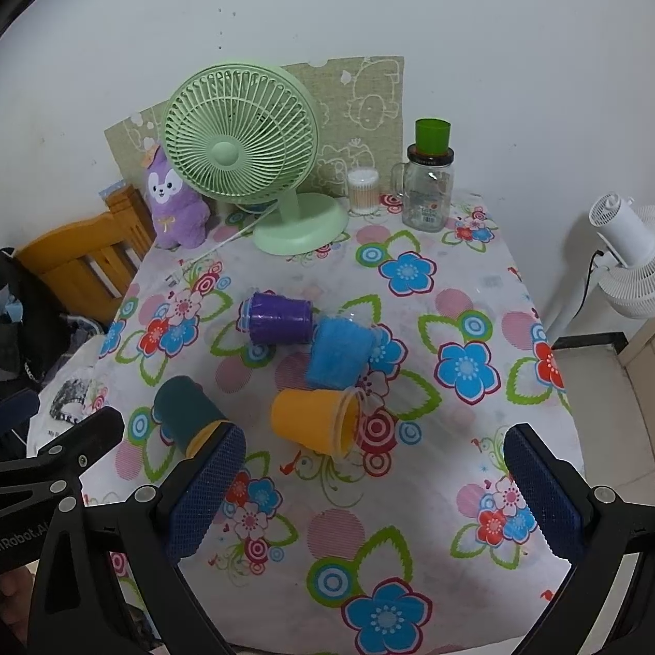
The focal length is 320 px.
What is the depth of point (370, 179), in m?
0.51
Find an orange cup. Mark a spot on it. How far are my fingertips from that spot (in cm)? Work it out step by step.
Where the fingertips would meet: pixel (376, 424), depth ≈ 12.9 cm
Orange cup: pixel (314, 420), depth ≈ 28.0 cm
Forward = object depth - fingertip depth = 28.0 - 12.9 = 15.1 cm
Right of the fingertips ≈ -5.5 cm
Down from the fingertips ≈ 4.0 cm
Distance = sqrt(forward^2 + right^2 + down^2) = sqrt(15.1^2 + (-5.5)^2 + 4.0^2) = 16.6 cm
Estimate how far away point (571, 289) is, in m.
0.87
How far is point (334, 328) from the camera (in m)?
0.34
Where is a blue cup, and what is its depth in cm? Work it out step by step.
Position in the image: (340, 351)
Edges: (311, 348), (367, 360)
Apparent size = sqrt((367 - 311)^2 + (360 - 348)^2) = 57 px
Physical size ≈ 6.2 cm
Distance from the camera = focal length * physical size / apparent size = 320 * 6.2 / 57 = 34.8 cm
